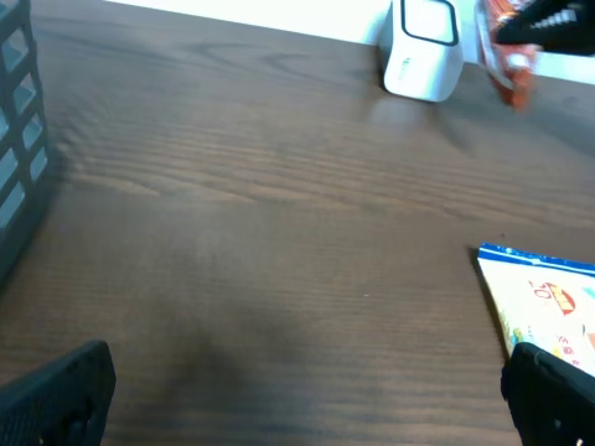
Distance from the jaw tips to the packet near column 506, row 60 along the approach axis?
A. 0.196 m B. 0.488 m C. 0.309 m D. 0.770 m

C

Where is the packet near column 506, row 60 left-right relative to the gripper fingers, and how far?
A. left: 0.177 m B. right: 0.177 m

B

